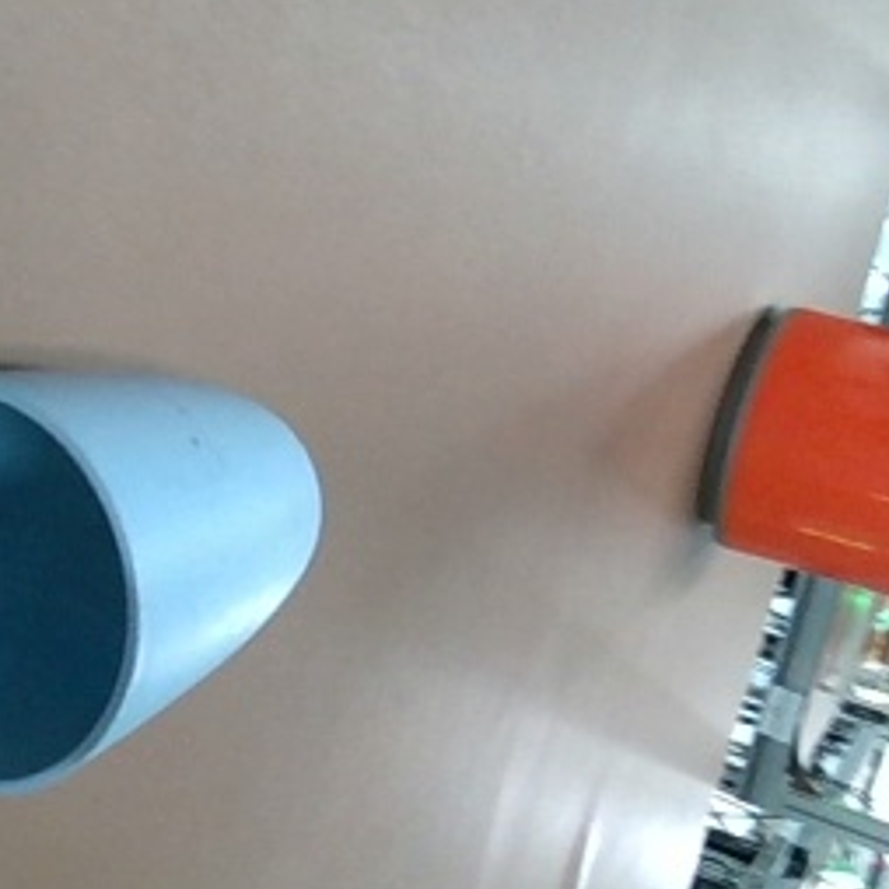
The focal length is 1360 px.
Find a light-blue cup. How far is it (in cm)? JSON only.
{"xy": [33, 551], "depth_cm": 29.2}
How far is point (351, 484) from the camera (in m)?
0.460
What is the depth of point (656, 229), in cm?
67.3
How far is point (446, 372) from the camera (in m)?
0.500
